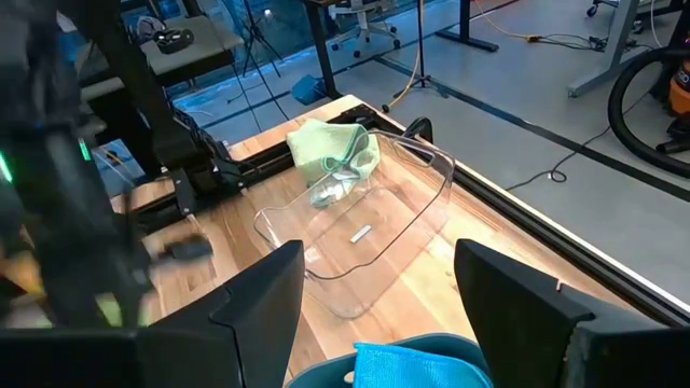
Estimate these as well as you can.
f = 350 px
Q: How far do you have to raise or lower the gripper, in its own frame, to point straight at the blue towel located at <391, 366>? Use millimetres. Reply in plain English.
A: For the arm to point straight at the blue towel located at <391, 366>, its up/down shift in the gripper frame is 172 millimetres down.
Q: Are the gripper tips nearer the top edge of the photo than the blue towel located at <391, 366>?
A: Yes.
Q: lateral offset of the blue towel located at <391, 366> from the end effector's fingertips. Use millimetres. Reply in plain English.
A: The side-to-side move that centers the gripper on the blue towel located at <391, 366> is 21 millimetres to the right.
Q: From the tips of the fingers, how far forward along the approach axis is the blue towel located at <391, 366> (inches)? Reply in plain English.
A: Ignoring sideways offset, the blue towel located at <391, 366> is ahead of the fingertips along the tool axis by 5 inches.
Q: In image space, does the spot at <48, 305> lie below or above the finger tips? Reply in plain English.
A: In the photo, the spot at <48, 305> is below the finger tips.
